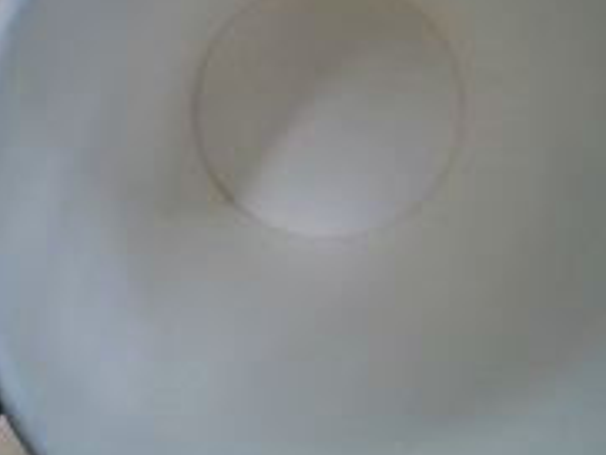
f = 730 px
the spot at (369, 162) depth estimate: 0.130 metres
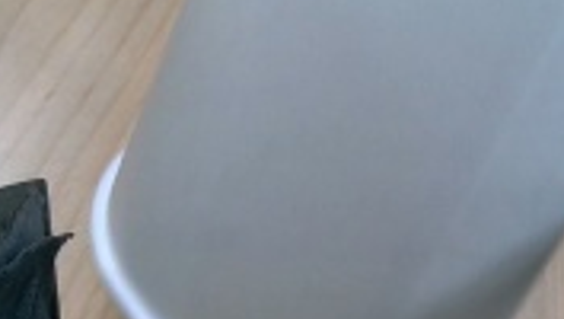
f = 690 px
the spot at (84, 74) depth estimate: 0.199 metres
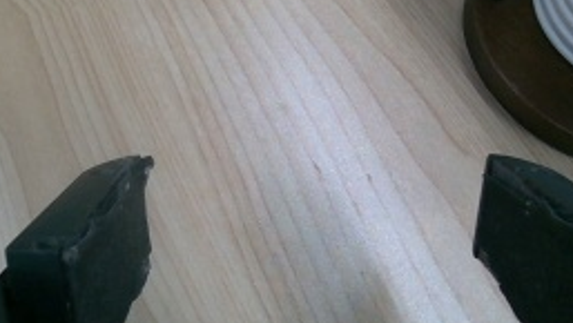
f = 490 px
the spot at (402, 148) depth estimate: 0.165 metres
